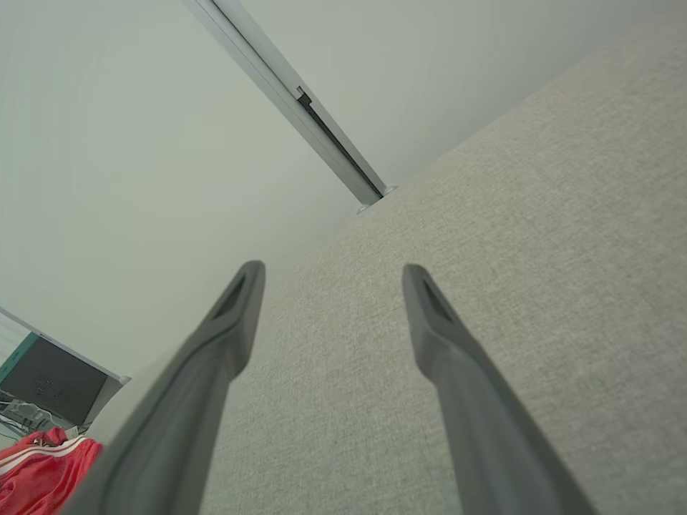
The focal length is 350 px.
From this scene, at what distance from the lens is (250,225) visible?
0.767 meters

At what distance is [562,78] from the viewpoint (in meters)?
0.340

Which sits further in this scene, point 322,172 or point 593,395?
point 322,172

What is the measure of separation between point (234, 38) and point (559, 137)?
52.7cm

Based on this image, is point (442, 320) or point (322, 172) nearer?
point (442, 320)

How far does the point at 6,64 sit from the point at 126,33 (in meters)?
0.246

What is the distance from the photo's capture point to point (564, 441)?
0.142 metres

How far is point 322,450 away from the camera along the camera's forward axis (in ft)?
0.697

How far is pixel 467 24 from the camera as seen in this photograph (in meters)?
0.543

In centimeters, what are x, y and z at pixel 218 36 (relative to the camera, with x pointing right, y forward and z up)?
(-20.5, 55.8, 36.2)

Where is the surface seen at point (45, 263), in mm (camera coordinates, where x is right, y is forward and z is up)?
(-744, 839, -15)

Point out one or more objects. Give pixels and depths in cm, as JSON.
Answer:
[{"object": "dark panel", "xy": [54, 380], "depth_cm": 175.9}]

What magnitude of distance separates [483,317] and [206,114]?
61.8 cm

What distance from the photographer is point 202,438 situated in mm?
65

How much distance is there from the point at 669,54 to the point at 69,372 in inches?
97.51

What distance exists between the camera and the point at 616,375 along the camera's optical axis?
145 millimetres

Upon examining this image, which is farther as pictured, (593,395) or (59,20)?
(59,20)

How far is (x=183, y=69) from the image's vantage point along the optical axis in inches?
23.14
